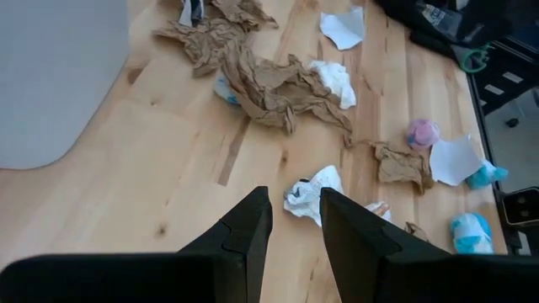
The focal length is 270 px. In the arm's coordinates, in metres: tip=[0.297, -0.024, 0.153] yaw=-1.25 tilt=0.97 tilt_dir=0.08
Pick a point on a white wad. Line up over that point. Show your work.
White wad: pixel (311, 193)
Spot straight below the gripper: (224, 271)
Error right in the image ≈ 0.078 m
Error up in the image ≈ 0.077 m
Image right, in the arm's axes = (cos(yaw), sin(yaw)) = (cos(-1.25), sin(-1.25)) = (0.315, -0.949)
Image up, in the arm's axes = (-sin(yaw), cos(yaw)) = (0.949, 0.315)
Move = error right × image right + error up × image up = 0.078 × (0.315, -0.949) + 0.077 × (0.949, 0.315) = (0.098, -0.050) m
Goal = tip + move = (0.297, -0.024) + (0.098, -0.050) = (0.395, -0.074) m
Length of the move = √(0.098² + (-0.050)²) = 0.110 m
Lined up before the move (within 0.02 m)? 0.110 ≥ 0.02, so no
